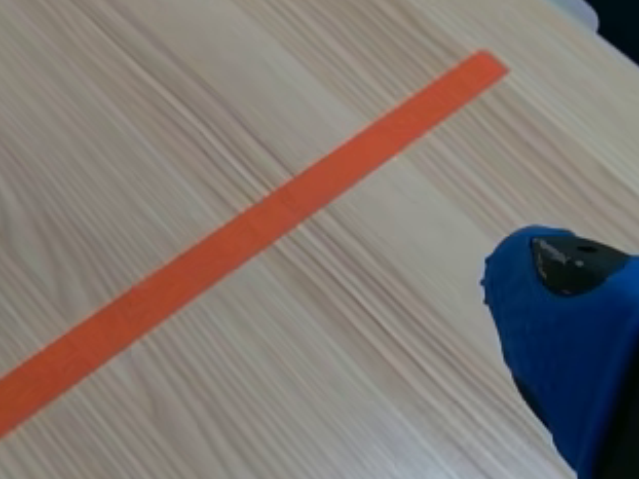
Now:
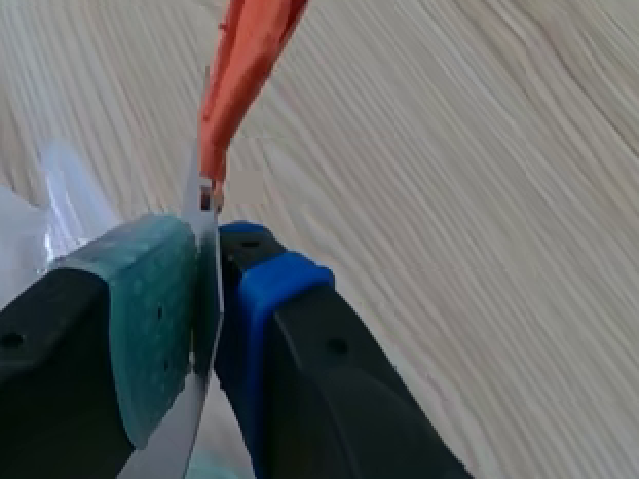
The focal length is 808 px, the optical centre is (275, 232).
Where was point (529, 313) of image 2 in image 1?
[21, 102]
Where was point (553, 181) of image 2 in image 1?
[33, 31]
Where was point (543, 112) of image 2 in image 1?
out of view
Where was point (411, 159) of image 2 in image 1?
out of view
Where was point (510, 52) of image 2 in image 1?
out of view
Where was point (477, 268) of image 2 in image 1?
out of view
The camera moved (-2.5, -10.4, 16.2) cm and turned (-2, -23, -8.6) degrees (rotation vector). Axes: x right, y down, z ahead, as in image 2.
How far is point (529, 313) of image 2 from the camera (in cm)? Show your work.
Same point in image 1: (21, 102)
Lens distortion: small
With the camera's turn undone = (21, 102) rotated by (2, 23, 8.6) degrees = (375, 67)
Disparity in y = 67 − 313 = -246 px
Pixels from centre = 67 − 232 = -165 px
Depth = (focal length × move down − pixels from centre × move ahead) ÷ disparity = (808 × (-10.4) − (-165) × 16.2) ÷ (-246) = (-8403.2 − (-2673)) ÷ (-246) = -5730.2 ÷ (-246) = 23.3 cm
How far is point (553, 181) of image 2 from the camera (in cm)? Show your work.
Same point in image 1: (33, 31)
Lens distortion: small
With the camera's turn undone = (33, 31) rotated by (2, 23, 8.6) degrees = (397, -2)
Disparity in y = -2 − 181 = -183 px
Pixels from centre = -2 − 232 = -234 px
Depth = (focal length × move down − pixels from centre × move ahead) ÷ disparity = (808 × (-10.4) − (-234) × 16.2) ÷ (-183) = (-8403.2 − (-3790.8)) ÷ (-183) = -4612.4 ÷ (-183) = 25.2 cm
